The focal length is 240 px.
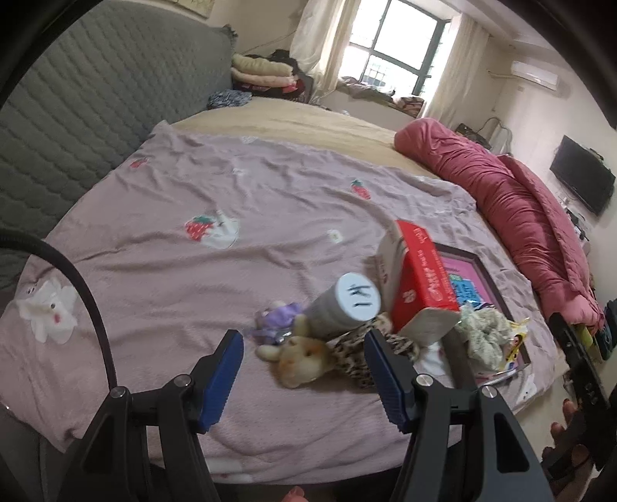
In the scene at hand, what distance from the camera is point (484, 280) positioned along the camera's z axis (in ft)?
1.44

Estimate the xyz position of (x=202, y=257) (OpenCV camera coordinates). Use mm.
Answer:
(-137, -16, 295)

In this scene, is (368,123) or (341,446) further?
(368,123)

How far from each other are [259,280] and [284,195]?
9.26 inches

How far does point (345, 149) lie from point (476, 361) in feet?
2.69

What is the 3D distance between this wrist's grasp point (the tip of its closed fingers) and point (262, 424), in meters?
0.14

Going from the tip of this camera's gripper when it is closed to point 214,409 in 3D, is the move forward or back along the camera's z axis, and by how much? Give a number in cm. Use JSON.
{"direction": "back", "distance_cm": 6.0}

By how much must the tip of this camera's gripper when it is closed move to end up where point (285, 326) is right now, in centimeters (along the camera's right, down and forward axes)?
(-2.1, 2.6, 11.5)

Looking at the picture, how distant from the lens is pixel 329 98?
226.3cm

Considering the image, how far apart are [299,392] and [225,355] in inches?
6.30

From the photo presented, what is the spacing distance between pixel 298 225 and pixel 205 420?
1.228ft

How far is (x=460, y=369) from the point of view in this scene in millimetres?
262

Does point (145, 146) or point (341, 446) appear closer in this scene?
point (341, 446)

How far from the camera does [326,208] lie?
1.557 ft

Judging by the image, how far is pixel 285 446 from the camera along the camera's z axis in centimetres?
18.1

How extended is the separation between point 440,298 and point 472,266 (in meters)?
0.34

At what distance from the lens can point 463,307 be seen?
0.993ft

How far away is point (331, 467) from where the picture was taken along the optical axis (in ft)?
0.62

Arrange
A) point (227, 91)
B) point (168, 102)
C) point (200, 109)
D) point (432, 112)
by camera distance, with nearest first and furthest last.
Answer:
point (168, 102) < point (200, 109) < point (227, 91) < point (432, 112)

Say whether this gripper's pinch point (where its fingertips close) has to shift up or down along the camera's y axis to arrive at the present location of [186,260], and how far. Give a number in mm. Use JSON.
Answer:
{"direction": "up", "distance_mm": 47}

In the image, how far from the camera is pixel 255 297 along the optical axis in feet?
0.95

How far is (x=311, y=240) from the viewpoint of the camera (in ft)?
1.26

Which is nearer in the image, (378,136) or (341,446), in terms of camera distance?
(341,446)

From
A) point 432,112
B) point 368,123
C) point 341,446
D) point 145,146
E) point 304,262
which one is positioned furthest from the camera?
point 432,112

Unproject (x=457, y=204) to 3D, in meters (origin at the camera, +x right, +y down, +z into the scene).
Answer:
(0.553, -0.236, 0.706)

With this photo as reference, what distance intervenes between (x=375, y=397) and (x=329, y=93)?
2775 mm

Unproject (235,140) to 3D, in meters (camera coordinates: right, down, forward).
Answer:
(-0.203, -0.375, 0.594)
